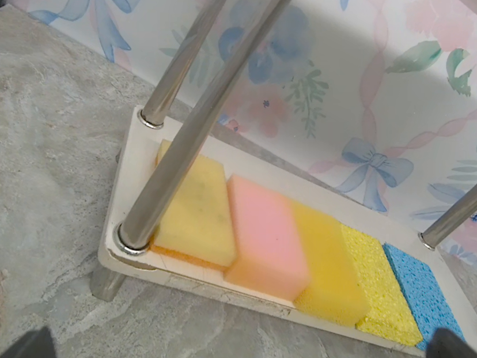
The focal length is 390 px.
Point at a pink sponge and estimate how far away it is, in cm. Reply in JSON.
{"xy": [268, 268], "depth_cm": 32.2}
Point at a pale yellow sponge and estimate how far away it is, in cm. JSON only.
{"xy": [387, 321], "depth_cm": 37.3}
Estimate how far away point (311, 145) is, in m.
0.718
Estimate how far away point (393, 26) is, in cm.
61.9
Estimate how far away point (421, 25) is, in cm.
61.7
